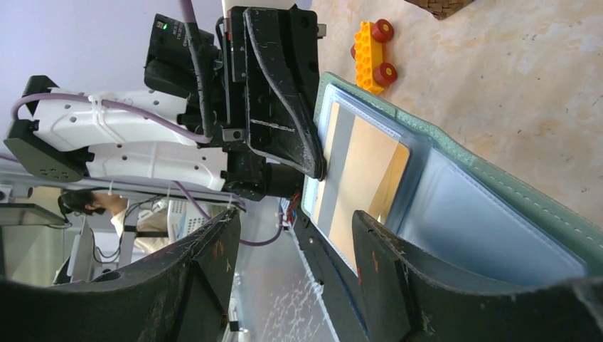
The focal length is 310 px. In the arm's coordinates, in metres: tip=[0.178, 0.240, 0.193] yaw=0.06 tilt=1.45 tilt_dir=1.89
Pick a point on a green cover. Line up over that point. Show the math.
Green cover: pixel (568, 227)
Going straight down, the gripper lands at: (519, 246)
Offset right in the image ≈ 0.088 m
Offset up in the image ≈ -0.020 m (measured parallel to the ground, though from here the point appears above the landing spot)
Image right, in the arm's axes = (cos(yaw), sin(yaw)) = (cos(0.06), sin(0.06)) = (0.998, 0.060)
Image up, in the arm's axes = (-sin(yaw), cos(yaw)) = (-0.060, 0.998)
Move = offset right * image right + offset up * image up = 0.088 * (0.998, 0.060) + (-0.020) * (-0.060, 0.998) = (0.089, -0.015) m
Goal = tip + move = (0.178, 0.240) + (0.089, -0.015) = (0.267, 0.225) m
Length of the move = sqrt(0.089^2 + (-0.015)^2) = 0.090 m
Lined up before the move (within 0.02 m)? 0.090 >= 0.02, so no
